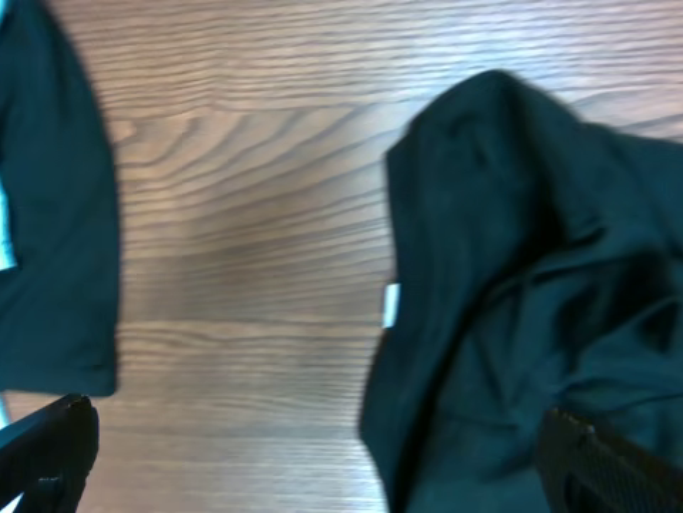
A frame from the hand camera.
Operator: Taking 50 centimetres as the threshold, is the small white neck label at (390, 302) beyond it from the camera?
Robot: No
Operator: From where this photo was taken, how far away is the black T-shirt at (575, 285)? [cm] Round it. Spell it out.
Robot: Twenty-five centimetres
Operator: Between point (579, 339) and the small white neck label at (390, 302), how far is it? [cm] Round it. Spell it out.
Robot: Ten centimetres
